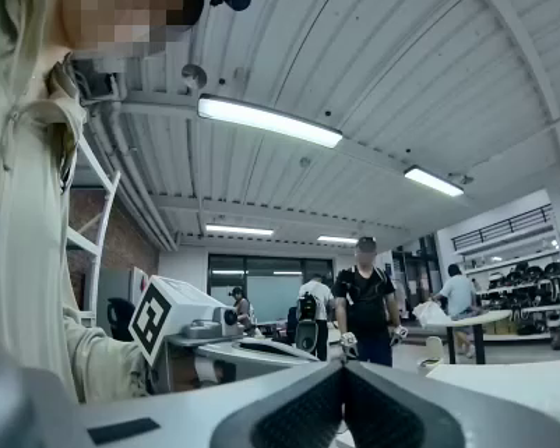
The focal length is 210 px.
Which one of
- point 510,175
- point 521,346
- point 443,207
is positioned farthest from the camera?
point 443,207

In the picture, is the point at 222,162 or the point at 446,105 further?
the point at 222,162

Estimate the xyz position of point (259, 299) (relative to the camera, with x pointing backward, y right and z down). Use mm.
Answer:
(-4526, -504, 1620)

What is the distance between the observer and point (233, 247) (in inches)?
191.24

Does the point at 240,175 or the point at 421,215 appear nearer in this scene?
the point at 240,175

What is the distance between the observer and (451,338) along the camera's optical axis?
1688 mm

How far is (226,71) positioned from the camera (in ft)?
5.528

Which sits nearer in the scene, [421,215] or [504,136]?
[504,136]

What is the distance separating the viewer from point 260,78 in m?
1.740

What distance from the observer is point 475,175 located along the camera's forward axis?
2.370 meters

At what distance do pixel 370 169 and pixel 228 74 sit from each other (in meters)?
2.043

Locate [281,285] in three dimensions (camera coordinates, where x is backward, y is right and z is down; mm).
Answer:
(-4641, -3, 1358)

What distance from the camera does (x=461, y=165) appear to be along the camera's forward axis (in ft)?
7.551

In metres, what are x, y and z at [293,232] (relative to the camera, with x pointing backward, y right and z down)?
(-4.566, 0.291, 0.176)

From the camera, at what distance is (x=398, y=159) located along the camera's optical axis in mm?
2472

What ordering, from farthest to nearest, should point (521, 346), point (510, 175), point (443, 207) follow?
point (443, 207) > point (510, 175) > point (521, 346)

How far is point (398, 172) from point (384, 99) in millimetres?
1037

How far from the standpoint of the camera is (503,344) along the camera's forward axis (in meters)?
1.767

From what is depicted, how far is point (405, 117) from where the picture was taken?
187.7cm

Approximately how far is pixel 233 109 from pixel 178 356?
176.2 cm

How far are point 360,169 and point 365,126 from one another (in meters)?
0.752

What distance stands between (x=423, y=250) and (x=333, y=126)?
12.410ft

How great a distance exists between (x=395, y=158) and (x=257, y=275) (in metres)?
3.615
